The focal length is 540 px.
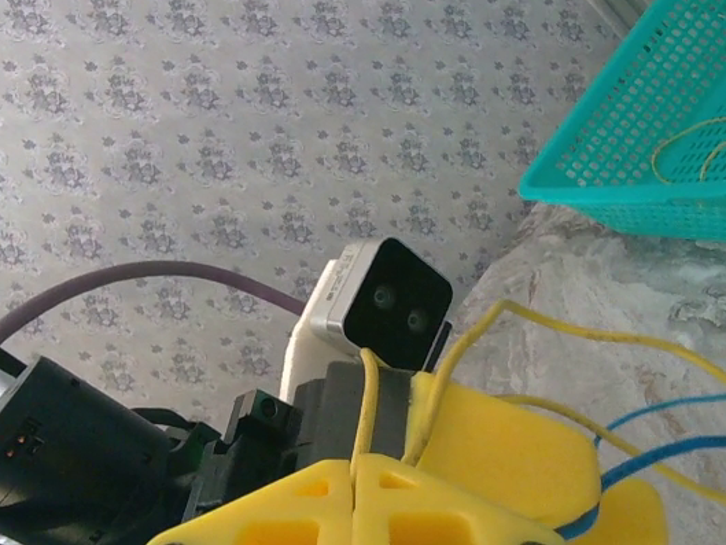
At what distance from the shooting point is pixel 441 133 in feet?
2.411

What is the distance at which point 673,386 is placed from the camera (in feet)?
1.255

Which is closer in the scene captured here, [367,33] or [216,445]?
[216,445]

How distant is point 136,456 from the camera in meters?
0.188

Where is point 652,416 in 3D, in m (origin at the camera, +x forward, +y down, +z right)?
(0.380, 0.102, 0.204)

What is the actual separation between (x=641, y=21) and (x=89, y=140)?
61.4cm

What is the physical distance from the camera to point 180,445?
0.698ft

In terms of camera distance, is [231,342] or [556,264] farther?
[231,342]

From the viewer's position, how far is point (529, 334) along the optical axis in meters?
0.552

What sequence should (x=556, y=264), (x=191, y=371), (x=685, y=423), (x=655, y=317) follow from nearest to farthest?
(x=685, y=423), (x=655, y=317), (x=556, y=264), (x=191, y=371)

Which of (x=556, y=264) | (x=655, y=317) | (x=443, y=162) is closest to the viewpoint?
(x=655, y=317)

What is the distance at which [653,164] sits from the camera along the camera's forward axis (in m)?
0.541

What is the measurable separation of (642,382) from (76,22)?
2.242 ft

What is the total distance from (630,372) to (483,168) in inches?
16.03

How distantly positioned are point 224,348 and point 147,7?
1.387 ft

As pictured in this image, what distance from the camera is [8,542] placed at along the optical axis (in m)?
0.173

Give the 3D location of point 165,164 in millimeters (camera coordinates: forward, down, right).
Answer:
(649, -132, -242)

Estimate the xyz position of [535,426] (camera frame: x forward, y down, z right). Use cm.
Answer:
(11.1, 3.2, 3.6)

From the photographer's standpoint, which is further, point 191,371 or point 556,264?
point 191,371

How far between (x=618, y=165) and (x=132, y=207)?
1.794 feet

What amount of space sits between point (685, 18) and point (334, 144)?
0.401m

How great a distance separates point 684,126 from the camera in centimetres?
54.7

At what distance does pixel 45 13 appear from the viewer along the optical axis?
59.5 centimetres
